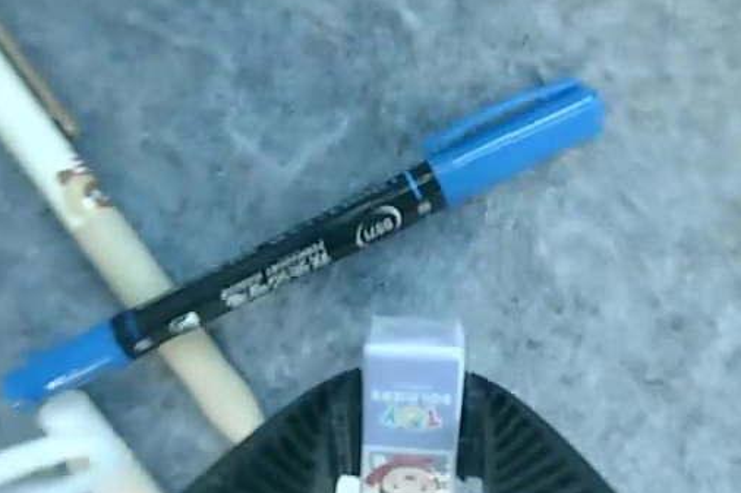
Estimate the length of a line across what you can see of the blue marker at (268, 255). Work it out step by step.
Actual span ~ 15.0 cm
Edge pixels: (3, 386), (597, 93)
Apparent span = sqrt((597 - 3)**2 + (386 - 93)**2) = 662 px
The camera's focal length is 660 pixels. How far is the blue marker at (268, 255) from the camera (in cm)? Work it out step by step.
Distance from the camera = focal length * actual span / apparent span = 660 * 15.0 / 662 = 15.0 cm
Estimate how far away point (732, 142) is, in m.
0.158
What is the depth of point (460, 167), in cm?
14.6
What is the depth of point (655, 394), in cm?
16.4
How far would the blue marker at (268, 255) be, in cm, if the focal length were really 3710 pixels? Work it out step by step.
Distance from the camera = focal length * actual span / apparent span = 3710 * 15.0 / 662 = 84.1 cm
